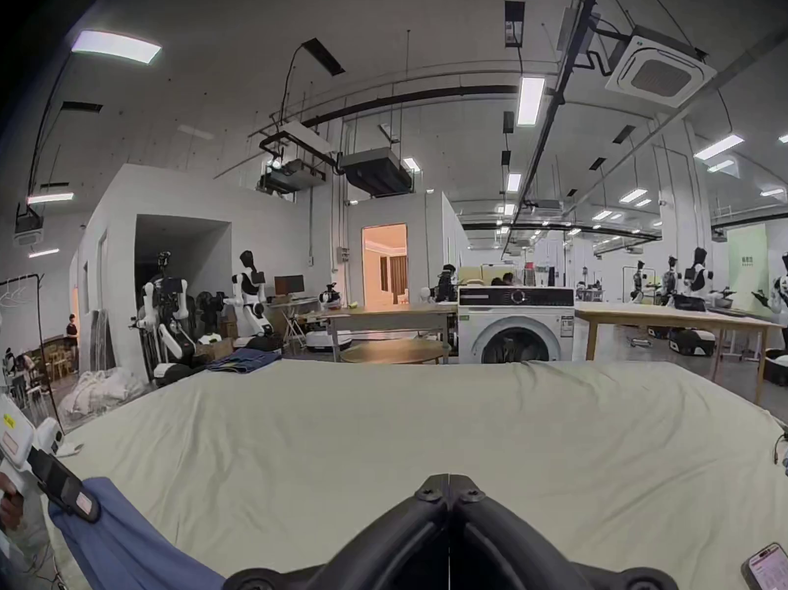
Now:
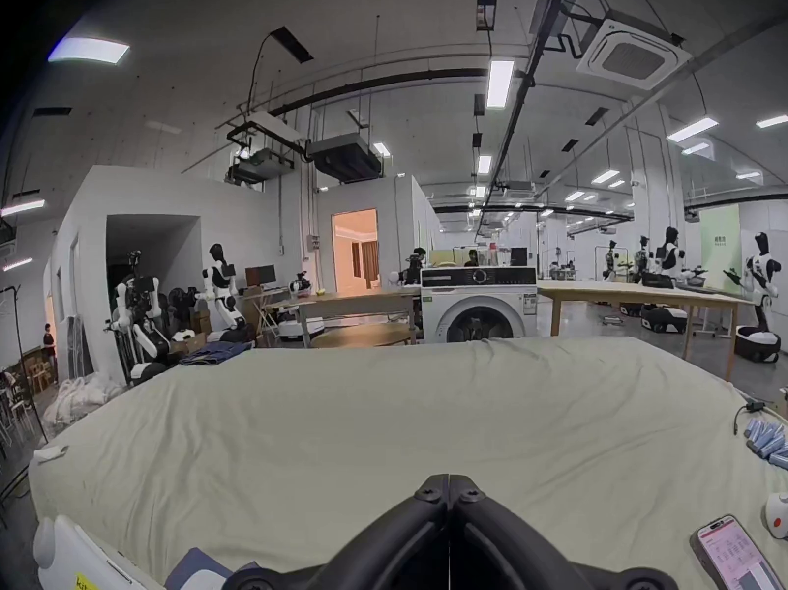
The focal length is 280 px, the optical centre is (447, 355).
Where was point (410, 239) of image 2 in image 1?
[439, 255]
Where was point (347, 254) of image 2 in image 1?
[375, 268]
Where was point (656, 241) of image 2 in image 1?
[685, 262]
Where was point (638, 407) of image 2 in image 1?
[686, 437]
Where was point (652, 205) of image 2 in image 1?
[680, 225]
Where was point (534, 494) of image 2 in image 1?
[600, 530]
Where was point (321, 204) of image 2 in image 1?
[352, 217]
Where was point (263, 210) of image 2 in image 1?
[294, 220]
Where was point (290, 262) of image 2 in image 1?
[319, 272]
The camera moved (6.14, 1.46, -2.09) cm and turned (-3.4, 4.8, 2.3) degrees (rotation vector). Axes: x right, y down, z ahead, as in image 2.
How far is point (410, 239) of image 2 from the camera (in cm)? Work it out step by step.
Same point in image 1: (439, 255)
Lens distortion: small
Corrected for the turn = (439, 255) rotated by (3.4, -4.8, -2.3) degrees = (410, 236)
Parallax in y = 236 − 239 = -3 px, too small to triangulate
Depth ≈ 597.6 cm
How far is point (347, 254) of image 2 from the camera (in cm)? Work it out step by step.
Same point in image 1: (375, 268)
Lens distortion: too large to triangulate
Depth ≈ 676.5 cm
